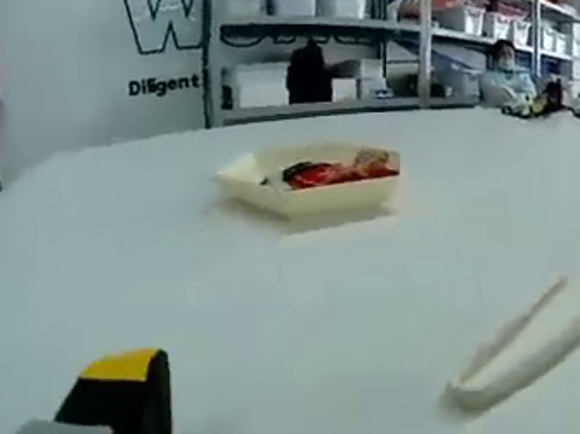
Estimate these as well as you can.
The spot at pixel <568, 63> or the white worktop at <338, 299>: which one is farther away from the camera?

The spot at pixel <568, 63>

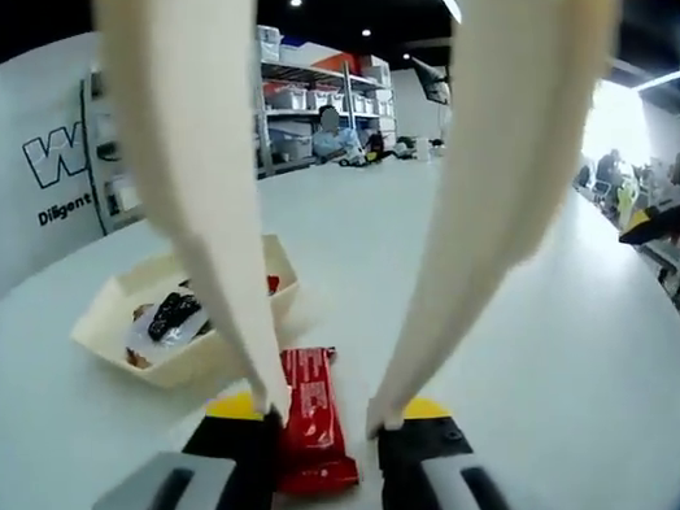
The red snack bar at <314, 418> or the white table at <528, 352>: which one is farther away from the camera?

The white table

